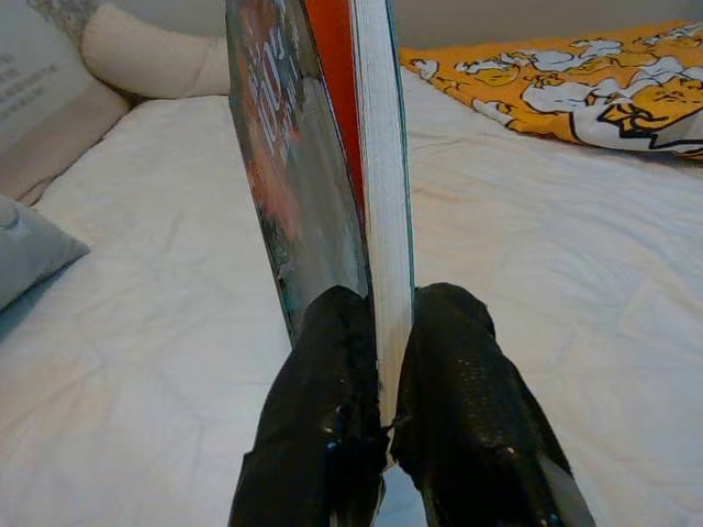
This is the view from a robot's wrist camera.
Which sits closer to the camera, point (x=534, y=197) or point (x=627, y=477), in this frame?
point (x=627, y=477)
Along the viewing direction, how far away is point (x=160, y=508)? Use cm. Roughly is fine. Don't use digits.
twenty-five centimetres
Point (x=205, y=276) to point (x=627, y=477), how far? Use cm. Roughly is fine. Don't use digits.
thirty-eight centimetres
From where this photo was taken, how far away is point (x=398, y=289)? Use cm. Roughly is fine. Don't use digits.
seven centimetres
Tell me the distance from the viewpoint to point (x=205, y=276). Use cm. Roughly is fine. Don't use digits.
forty-four centimetres
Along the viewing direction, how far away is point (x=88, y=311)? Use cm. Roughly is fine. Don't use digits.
forty centimetres
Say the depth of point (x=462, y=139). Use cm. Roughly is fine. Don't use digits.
seventy centimetres
